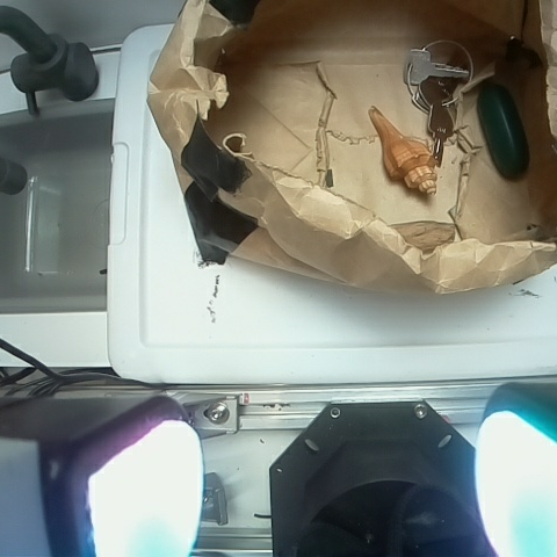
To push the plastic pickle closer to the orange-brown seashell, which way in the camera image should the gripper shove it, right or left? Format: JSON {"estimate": "left"}
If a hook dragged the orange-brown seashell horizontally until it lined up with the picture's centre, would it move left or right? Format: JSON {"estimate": "left"}
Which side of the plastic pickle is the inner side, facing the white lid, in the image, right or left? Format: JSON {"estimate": "left"}
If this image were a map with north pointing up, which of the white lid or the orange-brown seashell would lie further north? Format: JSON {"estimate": "the orange-brown seashell"}
